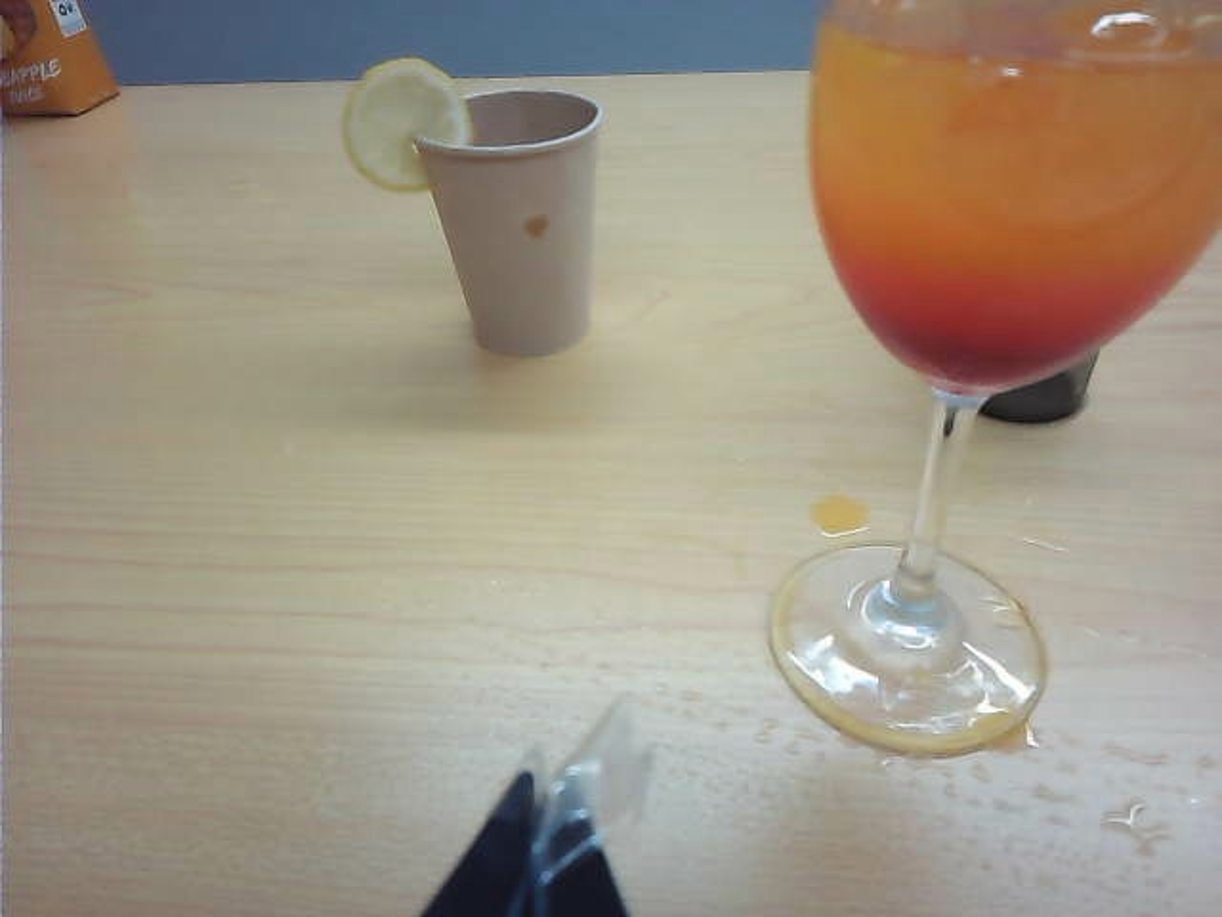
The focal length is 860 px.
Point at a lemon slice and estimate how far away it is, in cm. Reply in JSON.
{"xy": [405, 100], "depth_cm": 32.5}
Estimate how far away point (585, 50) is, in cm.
71.4
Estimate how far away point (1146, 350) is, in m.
0.363
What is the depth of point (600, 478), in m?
0.317
